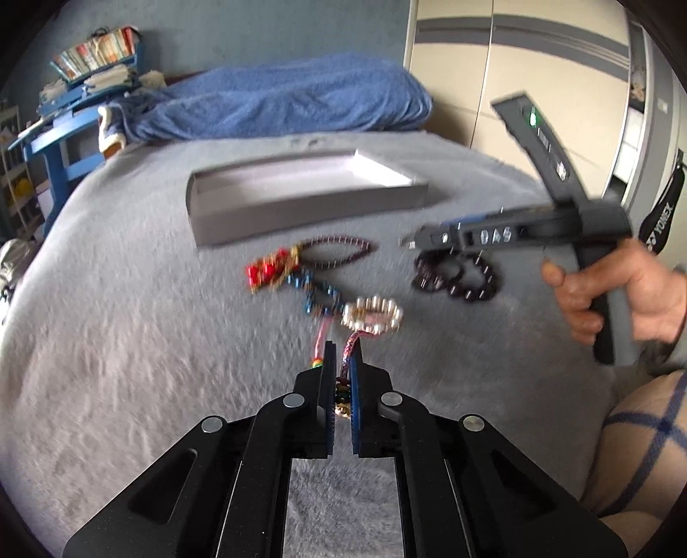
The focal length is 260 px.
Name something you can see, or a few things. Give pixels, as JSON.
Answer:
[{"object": "pink cord", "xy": [349, 348]}, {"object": "pearl bracelet", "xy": [372, 316]}]

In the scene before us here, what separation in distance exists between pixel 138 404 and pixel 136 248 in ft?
0.64

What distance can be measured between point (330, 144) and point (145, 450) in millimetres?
719

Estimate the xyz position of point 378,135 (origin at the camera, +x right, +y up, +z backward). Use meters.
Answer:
(0.127, 0.537, -0.849)

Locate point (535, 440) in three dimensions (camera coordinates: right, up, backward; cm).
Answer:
(11.6, -9.5, -10.7)

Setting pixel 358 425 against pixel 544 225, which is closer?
pixel 358 425

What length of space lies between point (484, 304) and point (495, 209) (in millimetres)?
270

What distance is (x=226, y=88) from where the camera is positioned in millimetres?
826

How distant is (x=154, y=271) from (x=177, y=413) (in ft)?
0.49

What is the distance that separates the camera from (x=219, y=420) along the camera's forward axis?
0.209 ft

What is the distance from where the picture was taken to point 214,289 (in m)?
0.19

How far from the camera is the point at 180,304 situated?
17.8 cm

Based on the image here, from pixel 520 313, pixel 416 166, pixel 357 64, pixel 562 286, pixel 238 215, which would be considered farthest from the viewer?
pixel 357 64

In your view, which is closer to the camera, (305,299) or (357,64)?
(305,299)

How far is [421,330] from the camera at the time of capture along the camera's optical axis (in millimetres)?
177

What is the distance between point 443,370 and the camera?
0.497ft

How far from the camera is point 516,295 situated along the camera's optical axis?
21.3cm

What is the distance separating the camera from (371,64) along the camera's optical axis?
925mm
